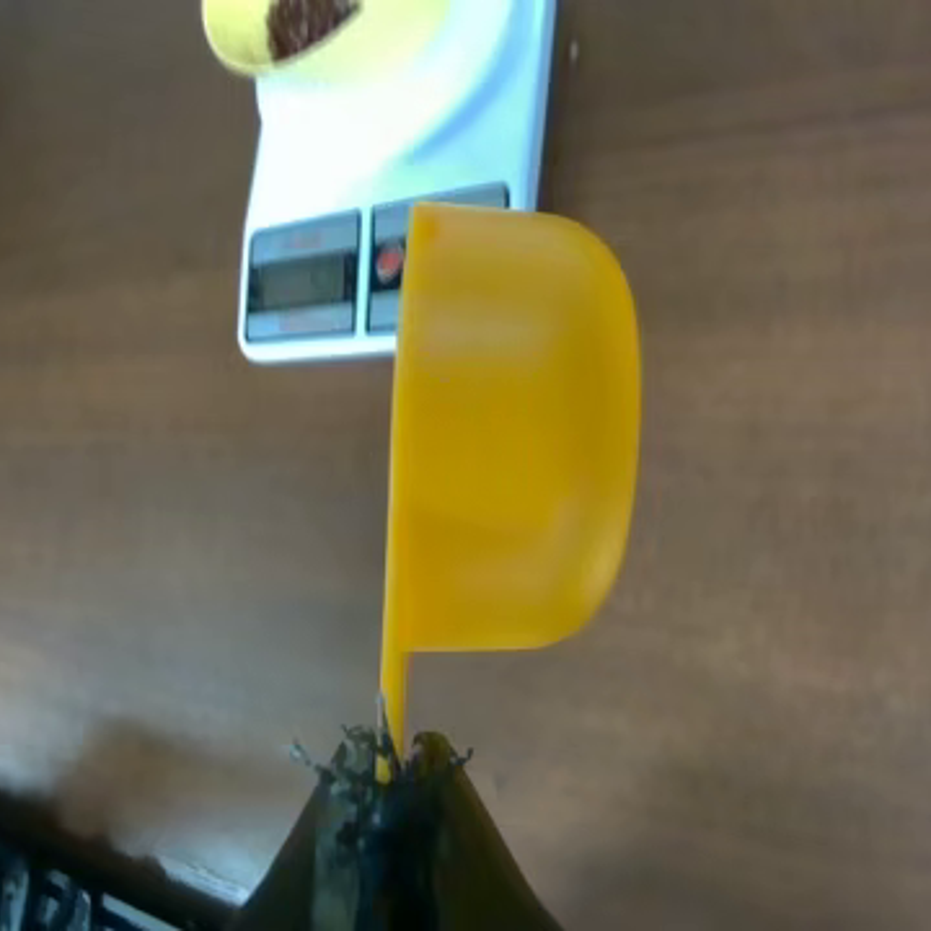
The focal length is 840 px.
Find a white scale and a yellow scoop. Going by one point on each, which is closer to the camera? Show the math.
White scale: pixel (428, 133), depth ≈ 35.1 cm
Yellow scoop: pixel (513, 402), depth ≈ 10.6 cm
Compare the depths: 10.6 < 35.1
Closer: yellow scoop
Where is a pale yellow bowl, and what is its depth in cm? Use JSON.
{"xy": [381, 37], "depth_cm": 31.9}
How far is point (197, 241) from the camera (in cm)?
47.2
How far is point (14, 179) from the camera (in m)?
0.60
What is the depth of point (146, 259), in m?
0.49
